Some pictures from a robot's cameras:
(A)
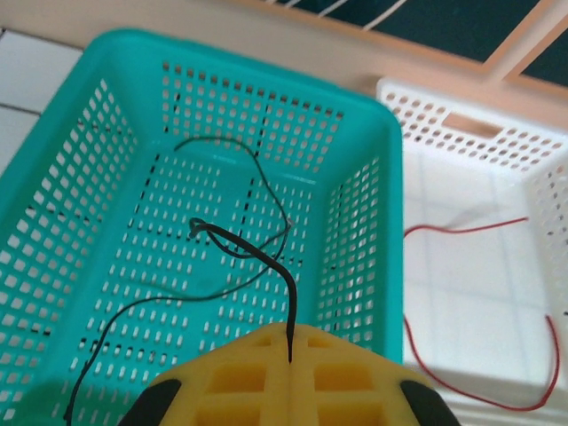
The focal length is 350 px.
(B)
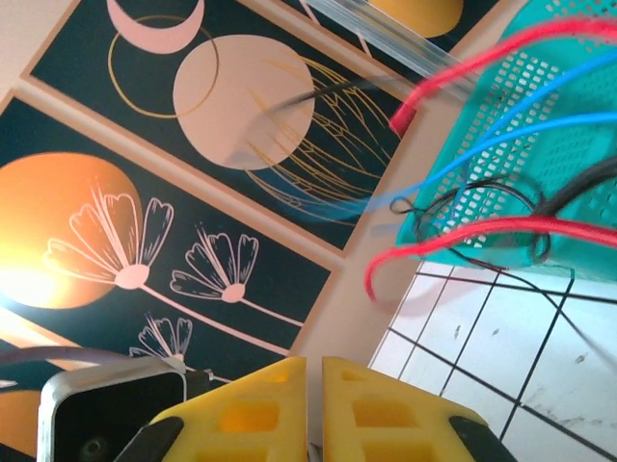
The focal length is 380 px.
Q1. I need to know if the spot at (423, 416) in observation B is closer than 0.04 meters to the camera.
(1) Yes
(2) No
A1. (2)

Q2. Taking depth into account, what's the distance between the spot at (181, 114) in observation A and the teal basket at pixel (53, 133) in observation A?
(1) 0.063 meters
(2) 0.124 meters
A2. (2)

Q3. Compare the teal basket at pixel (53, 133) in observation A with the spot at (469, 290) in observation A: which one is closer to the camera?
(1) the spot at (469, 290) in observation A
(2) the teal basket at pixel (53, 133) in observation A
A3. (2)

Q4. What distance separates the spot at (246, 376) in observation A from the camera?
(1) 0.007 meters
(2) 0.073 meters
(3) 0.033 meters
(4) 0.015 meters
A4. (2)

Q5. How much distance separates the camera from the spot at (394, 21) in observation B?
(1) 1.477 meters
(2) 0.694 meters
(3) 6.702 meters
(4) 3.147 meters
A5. (2)

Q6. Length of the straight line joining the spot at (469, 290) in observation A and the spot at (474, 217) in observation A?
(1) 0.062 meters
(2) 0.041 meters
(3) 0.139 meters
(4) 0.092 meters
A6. (4)

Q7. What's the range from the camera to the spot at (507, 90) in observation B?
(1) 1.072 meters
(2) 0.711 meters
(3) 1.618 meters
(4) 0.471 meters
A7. (4)

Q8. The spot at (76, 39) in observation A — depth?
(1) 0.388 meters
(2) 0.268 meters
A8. (1)

